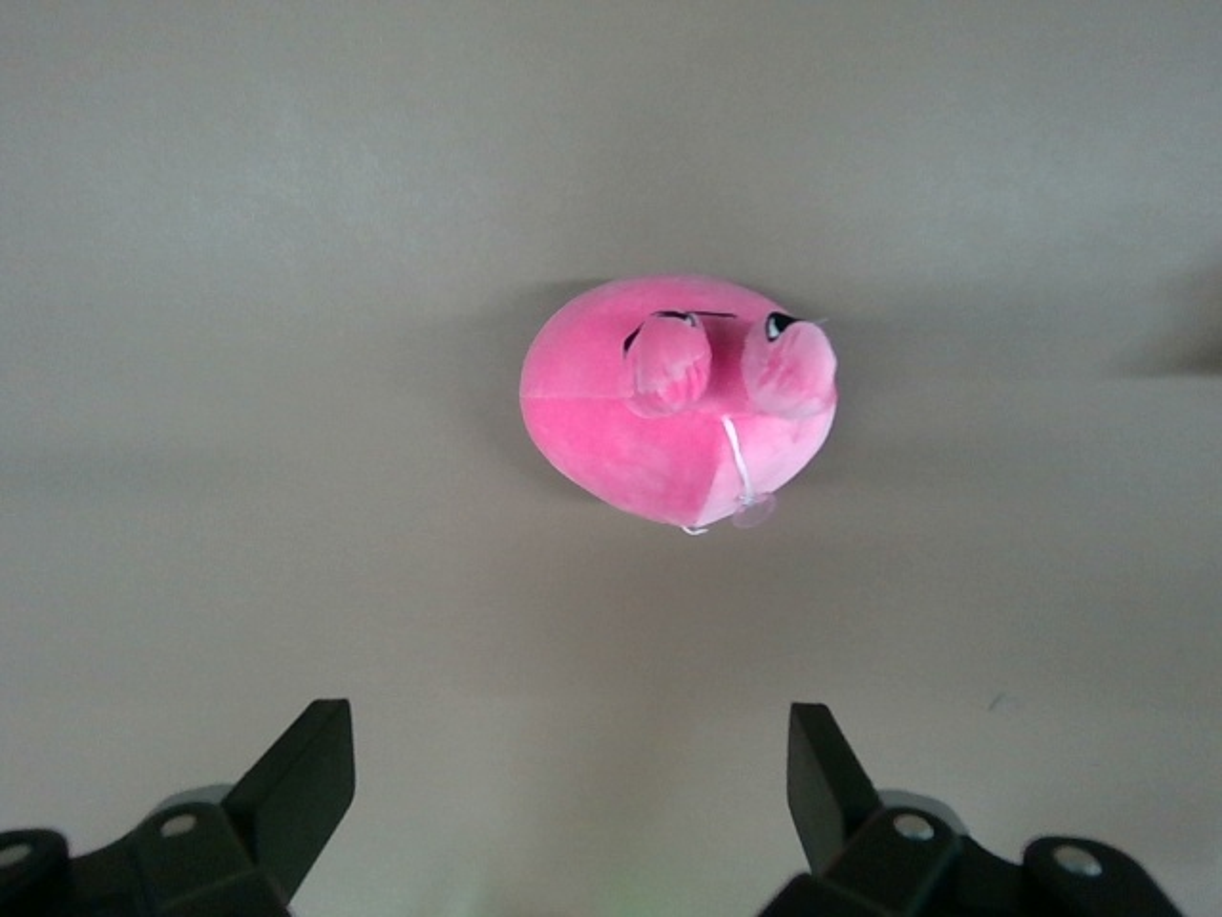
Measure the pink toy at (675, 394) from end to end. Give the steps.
Real size ≈ 17.3 cm
Opposite edges: (543, 328), (809, 461)
Size in the image = √((809 - 543)² + (461 - 328)²) = 297 px
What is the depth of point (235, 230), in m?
0.483
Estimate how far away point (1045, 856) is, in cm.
9.7
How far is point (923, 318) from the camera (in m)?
0.523
